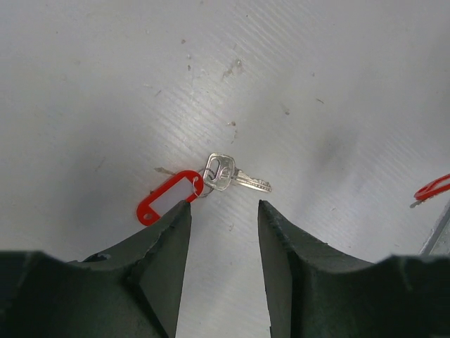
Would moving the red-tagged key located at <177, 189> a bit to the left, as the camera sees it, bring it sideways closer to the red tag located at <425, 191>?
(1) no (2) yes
(1) no
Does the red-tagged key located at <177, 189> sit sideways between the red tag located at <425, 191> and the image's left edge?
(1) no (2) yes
(2) yes
